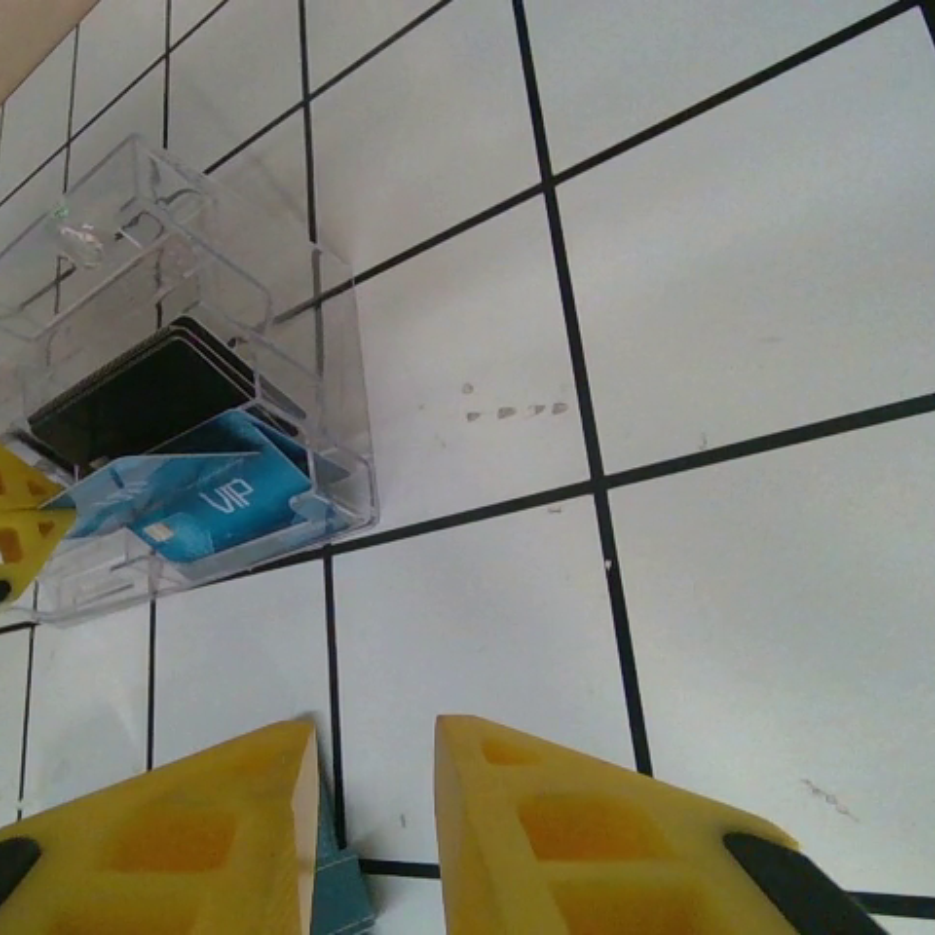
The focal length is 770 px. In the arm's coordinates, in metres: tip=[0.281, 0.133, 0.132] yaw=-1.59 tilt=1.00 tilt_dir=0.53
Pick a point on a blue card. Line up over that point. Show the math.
Blue card: at (191, 517)
Where the gripper would land: (697, 748)
Error right in the picture ~ -0.154 m
Error up in the picture ~ 0.081 m
Picture right, in the arm's axes = (cos(yaw), sin(yaw)) = (cos(-1.59), sin(-1.59)) = (-0.019, -1.000)
Picture up, in the arm's axes = (-sin(yaw), cos(yaw)) = (1.000, -0.019)
Move = error right * picture right + error up * picture up = -0.154 * (-0.019, -1.000) + 0.081 * (1.000, -0.019) = (0.084, 0.152) m
Target = tip + move = (0.281, 0.133) + (0.084, 0.152) = (0.365, 0.285) m
Distance to move = sqrt(0.084**2 + 0.152**2) = 0.174 m
Lined up already (within 0.02 m)? 0.174 >= 0.02, so no
